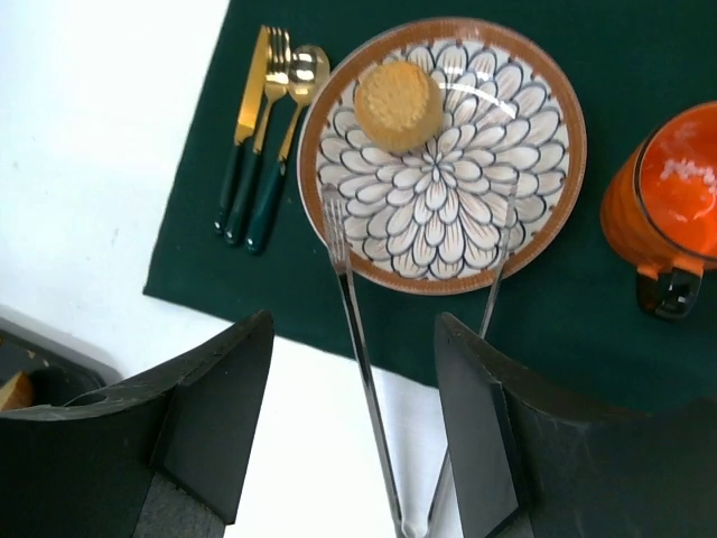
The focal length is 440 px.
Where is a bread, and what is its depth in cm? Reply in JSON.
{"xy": [399, 104], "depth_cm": 31.6}
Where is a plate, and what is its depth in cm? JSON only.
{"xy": [449, 212], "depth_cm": 33.4}
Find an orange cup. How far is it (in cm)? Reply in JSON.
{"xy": [660, 203], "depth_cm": 30.2}
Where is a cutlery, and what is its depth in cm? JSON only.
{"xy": [261, 133], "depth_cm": 38.3}
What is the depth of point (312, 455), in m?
0.35
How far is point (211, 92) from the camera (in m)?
0.40
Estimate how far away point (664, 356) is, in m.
0.29
